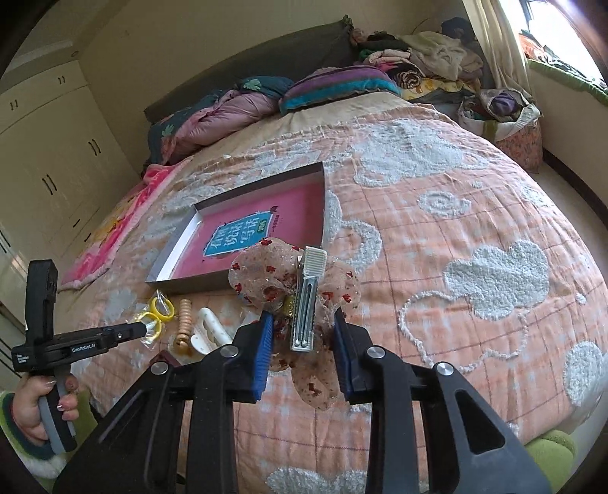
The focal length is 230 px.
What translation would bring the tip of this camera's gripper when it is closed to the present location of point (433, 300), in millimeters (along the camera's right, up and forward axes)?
(126, -12, 67)

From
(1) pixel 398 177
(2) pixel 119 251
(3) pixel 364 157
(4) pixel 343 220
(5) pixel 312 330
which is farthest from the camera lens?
(2) pixel 119 251

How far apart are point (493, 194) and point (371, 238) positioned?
8.09 inches

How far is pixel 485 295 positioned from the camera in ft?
0.576

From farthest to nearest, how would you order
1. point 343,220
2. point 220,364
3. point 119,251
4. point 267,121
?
point 267,121
point 119,251
point 343,220
point 220,364

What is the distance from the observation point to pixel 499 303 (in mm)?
164

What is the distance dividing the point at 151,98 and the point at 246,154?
7.256 feet

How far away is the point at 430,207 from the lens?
0.905 ft

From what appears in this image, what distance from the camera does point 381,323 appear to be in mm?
202

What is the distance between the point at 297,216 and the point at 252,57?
1996 millimetres

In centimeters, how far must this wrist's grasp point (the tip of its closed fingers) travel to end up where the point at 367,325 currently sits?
10.3

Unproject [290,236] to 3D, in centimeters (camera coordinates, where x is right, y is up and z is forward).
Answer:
(-1.6, 1.9, 32.7)

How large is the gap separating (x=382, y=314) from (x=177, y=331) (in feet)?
0.861

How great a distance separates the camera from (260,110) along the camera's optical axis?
1.174m

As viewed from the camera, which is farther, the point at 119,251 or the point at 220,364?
the point at 119,251

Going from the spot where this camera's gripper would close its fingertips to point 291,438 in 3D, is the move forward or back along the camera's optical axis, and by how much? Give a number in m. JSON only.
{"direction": "forward", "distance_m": 0.023}

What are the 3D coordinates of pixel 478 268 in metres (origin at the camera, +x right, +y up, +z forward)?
(0.188, -0.020, 0.195)

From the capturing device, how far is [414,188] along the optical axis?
31.7cm

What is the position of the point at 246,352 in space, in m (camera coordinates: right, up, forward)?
(-0.019, -0.036, 0.074)

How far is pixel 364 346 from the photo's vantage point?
7.7 centimetres

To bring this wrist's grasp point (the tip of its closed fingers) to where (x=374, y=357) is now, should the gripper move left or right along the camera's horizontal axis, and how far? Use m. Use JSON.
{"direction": "right", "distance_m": 0.022}

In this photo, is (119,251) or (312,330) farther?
(119,251)

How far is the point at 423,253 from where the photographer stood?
0.233 m

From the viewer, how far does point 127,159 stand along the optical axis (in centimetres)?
220.6

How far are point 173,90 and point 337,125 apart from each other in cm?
208.8

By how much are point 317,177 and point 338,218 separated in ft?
0.413
